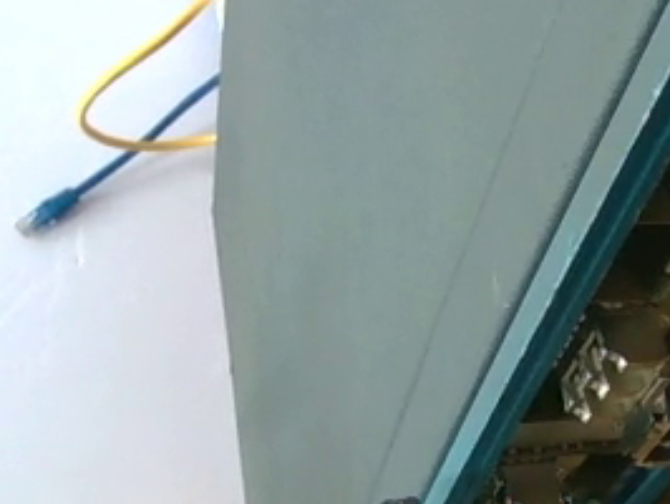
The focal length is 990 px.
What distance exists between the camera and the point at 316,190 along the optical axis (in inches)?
9.44

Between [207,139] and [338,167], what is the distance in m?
0.496

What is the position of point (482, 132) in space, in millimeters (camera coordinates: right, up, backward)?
(18, 15, -124)

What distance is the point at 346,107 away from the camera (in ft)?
0.671

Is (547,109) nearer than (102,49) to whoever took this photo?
Yes

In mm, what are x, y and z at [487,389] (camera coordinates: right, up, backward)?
(19, -17, -123)

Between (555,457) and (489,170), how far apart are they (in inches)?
1.80

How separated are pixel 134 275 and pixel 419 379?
1.811 ft

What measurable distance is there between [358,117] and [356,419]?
0.193ft

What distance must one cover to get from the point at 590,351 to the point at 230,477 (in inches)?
22.67

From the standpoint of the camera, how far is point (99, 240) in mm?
687

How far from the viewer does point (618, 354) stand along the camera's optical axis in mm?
109

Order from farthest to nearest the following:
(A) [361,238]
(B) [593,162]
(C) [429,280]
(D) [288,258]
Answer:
(D) [288,258], (A) [361,238], (C) [429,280], (B) [593,162]

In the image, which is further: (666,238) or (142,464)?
(142,464)

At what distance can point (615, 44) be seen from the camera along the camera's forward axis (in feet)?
0.291

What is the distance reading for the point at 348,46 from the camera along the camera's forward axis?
0.201 metres

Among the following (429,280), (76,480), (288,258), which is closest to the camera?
(429,280)

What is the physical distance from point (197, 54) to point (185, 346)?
0.203 meters

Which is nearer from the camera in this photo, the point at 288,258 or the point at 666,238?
the point at 666,238

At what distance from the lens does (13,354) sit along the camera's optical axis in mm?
657

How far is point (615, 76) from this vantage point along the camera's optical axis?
0.291ft

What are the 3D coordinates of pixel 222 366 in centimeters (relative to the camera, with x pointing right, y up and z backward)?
(-7.4, -7.8, -68.3)

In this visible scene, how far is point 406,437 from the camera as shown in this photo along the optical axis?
0.525 ft
